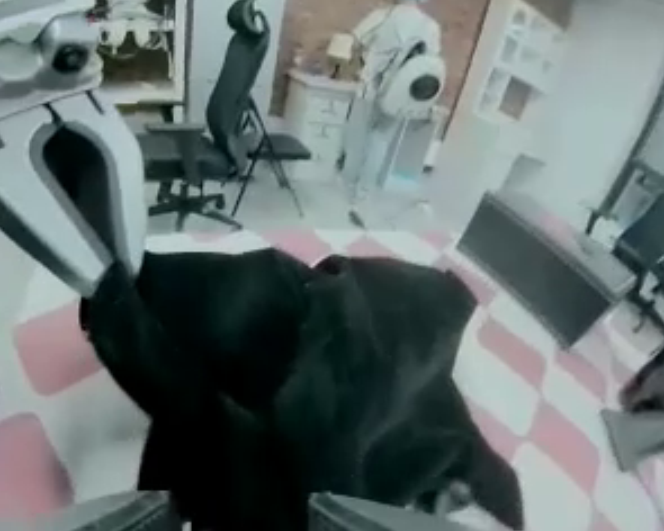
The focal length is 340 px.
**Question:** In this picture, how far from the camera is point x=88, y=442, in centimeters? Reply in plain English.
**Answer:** The range from the camera to point x=88, y=442 is 15.6 centimeters.

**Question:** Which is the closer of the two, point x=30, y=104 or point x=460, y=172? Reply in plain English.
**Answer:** Measured from the camera, the closer of point x=30, y=104 and point x=460, y=172 is point x=30, y=104.

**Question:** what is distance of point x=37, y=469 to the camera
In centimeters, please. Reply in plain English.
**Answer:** Point x=37, y=469 is at a depth of 12.9 centimeters.

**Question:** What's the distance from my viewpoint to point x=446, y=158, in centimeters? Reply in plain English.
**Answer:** The distance from the camera to point x=446, y=158 is 356.7 centimeters.

